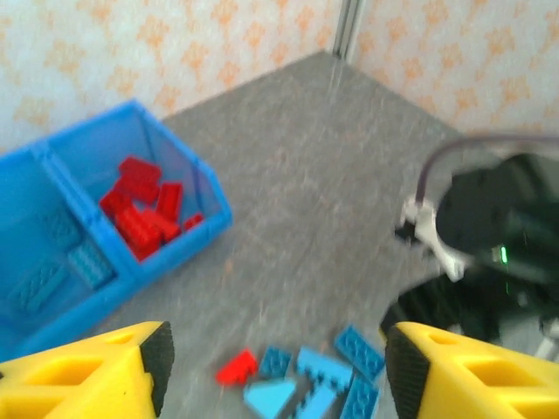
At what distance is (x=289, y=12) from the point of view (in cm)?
73.2

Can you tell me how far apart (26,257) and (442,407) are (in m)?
0.561

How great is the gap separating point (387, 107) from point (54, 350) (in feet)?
2.550

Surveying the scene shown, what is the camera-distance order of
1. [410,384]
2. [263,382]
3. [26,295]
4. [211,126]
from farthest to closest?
[211,126] → [26,295] → [263,382] → [410,384]

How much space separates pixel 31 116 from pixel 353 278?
1.793 feet

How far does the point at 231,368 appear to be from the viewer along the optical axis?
1.264 ft

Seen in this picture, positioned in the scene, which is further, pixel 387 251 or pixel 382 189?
pixel 382 189

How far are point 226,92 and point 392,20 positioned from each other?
41.0 centimetres

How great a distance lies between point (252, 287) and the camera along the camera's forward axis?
18.84 inches

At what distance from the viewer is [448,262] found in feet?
0.963

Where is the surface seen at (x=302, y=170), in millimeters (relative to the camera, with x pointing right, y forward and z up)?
(49, 617, 71)

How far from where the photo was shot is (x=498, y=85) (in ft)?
2.176

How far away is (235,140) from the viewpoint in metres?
0.654

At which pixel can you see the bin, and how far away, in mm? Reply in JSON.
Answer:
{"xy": [157, 266], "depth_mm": 435}

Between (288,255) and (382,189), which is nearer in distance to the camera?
(288,255)

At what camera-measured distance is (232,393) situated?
0.398 m

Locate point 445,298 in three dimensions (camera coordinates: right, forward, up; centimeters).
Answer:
(13.5, 27.2, -7.0)

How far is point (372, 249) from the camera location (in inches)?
20.79
